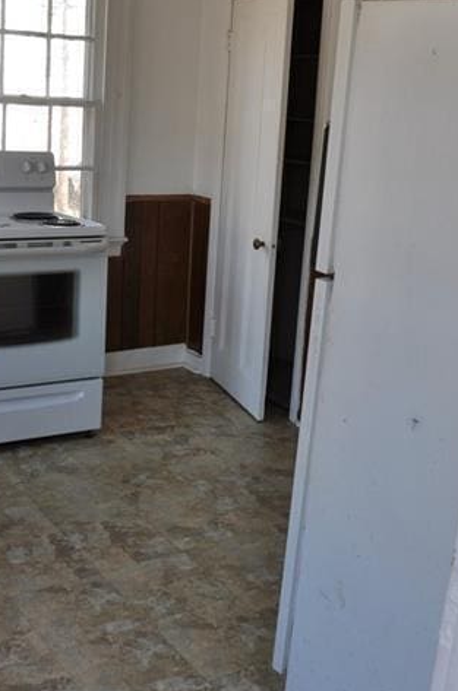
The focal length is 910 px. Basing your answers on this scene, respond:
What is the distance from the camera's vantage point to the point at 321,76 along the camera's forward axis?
413 cm

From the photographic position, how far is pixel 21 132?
171 inches

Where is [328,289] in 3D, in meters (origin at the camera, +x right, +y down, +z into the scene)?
(0.23, -0.13, 2.15)

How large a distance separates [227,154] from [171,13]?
80 centimetres

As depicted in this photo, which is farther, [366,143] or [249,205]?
[249,205]

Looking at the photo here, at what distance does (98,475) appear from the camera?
12.1 ft

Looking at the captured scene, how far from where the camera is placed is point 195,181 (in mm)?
4955

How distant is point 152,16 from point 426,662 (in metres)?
3.62

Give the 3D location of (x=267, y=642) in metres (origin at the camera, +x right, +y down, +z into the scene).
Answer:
(0.11, 0.85, 2.66)

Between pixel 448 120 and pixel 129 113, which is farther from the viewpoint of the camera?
pixel 129 113

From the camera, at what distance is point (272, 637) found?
2684 millimetres

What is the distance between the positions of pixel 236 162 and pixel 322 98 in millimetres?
599

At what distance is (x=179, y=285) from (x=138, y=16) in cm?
144

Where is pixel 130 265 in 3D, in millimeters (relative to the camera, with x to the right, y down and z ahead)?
(-527, -433, 4871)

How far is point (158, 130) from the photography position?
189 inches

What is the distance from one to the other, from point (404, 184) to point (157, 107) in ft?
10.0

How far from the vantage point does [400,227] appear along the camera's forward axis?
6.39 feet

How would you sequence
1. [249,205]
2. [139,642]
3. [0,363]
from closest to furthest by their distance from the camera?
[139,642], [0,363], [249,205]

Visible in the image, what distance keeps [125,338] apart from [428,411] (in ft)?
10.4

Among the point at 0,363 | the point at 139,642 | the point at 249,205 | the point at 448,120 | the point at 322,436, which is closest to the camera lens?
the point at 448,120

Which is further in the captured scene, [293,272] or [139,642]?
[293,272]

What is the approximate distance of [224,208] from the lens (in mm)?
4673

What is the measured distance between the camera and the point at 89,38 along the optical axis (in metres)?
4.42
